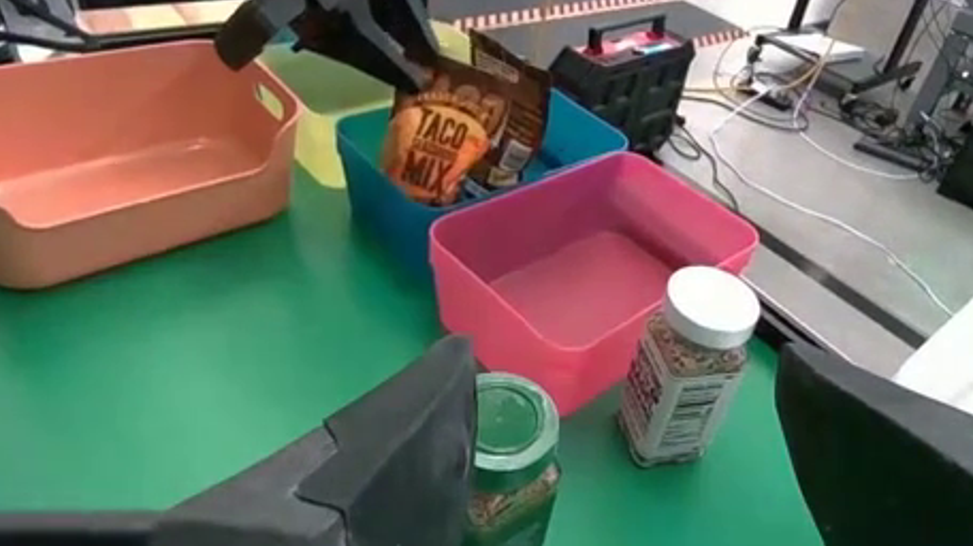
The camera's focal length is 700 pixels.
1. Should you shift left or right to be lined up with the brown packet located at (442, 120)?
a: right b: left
b: left
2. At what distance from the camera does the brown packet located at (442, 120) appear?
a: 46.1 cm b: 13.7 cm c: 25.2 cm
a: 46.1 cm
